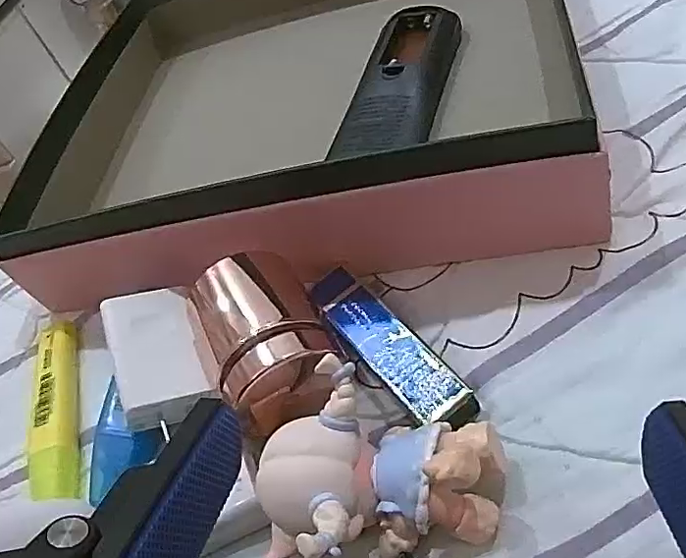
depth to the spot at pixel [603, 83]:
10.0 inches.
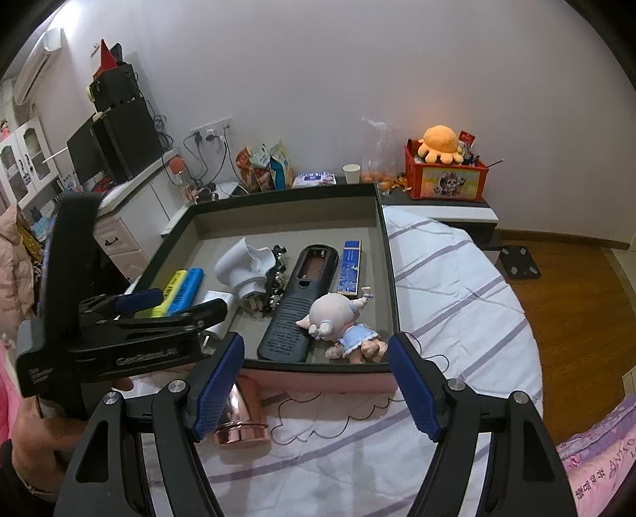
depth to the spot at pixel [267, 236]:
13.5 inches.
